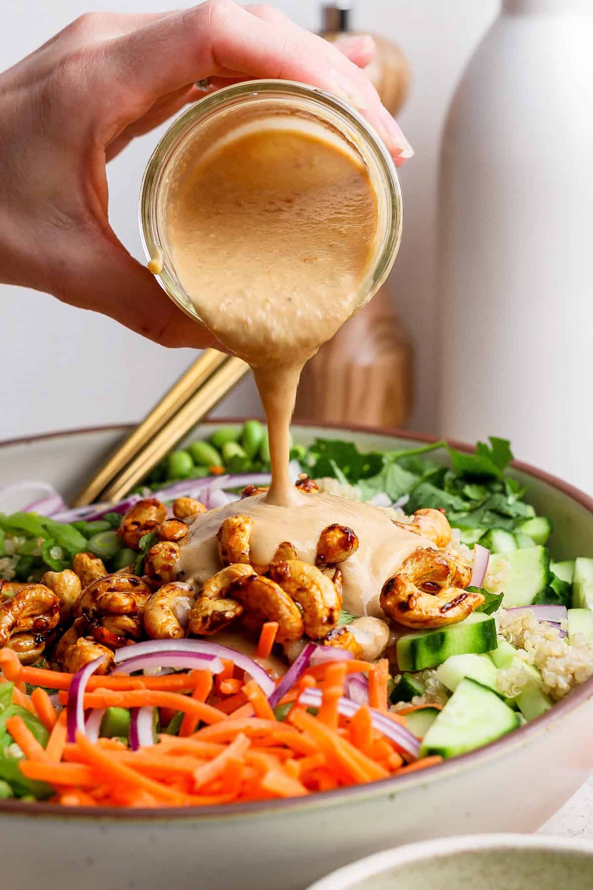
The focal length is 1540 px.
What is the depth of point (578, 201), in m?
0.667
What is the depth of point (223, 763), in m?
0.382
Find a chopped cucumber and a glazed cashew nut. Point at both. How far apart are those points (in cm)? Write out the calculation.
Chopped cucumber: pixel (446, 643), depth ≈ 43.9 cm
Glazed cashew nut: pixel (429, 591), depth ≈ 45.4 cm
Gap across the image ≈ 1.4 cm
Depth gap = 45.4 − 43.9 = 1.5 cm
Straight-line distance = √(gap across the image² + depth gap²) = √(1.4² + 1.5²) = 2.1 cm
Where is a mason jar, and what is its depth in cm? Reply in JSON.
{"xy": [237, 121], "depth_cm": 45.1}
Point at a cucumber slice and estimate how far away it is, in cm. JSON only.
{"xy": [469, 721], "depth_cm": 40.5}
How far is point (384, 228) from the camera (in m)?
0.452
